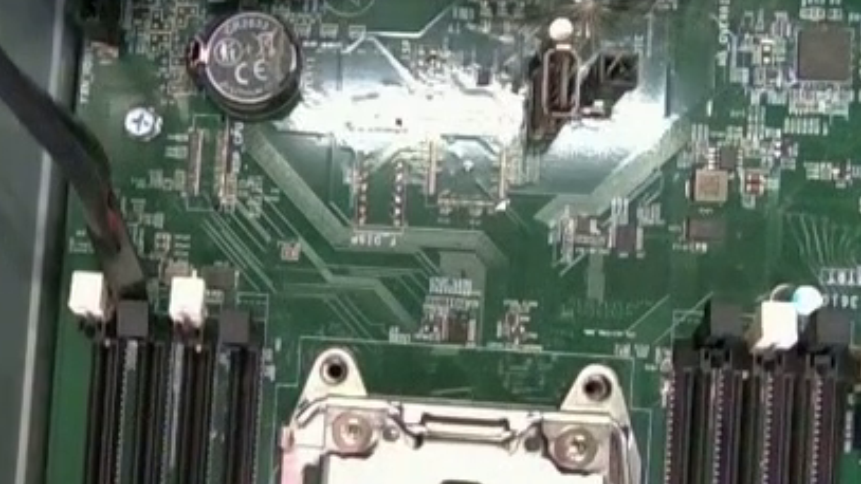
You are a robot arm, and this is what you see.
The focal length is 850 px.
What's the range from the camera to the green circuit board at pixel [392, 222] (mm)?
183 millimetres

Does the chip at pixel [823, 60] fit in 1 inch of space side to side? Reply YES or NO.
YES

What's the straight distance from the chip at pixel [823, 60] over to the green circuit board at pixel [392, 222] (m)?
0.098 metres

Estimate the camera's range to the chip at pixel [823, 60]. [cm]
17.7 centimetres

